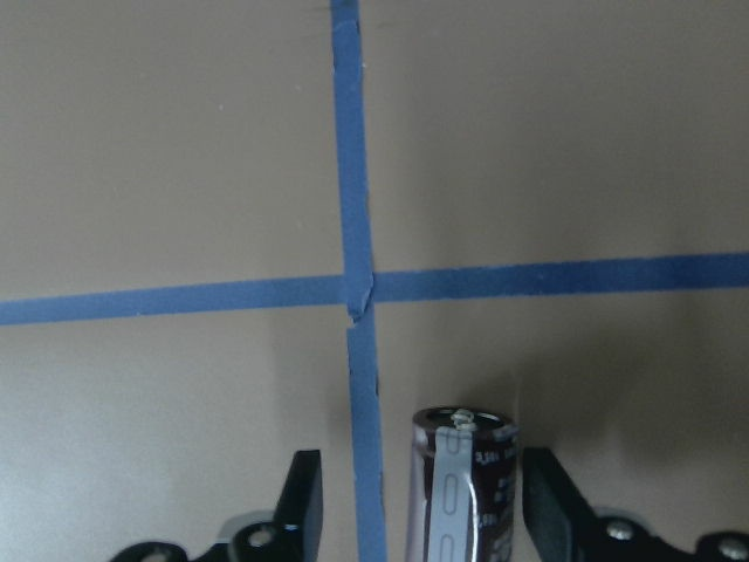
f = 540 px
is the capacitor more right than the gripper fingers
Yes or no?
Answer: yes
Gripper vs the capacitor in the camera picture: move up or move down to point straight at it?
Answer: up
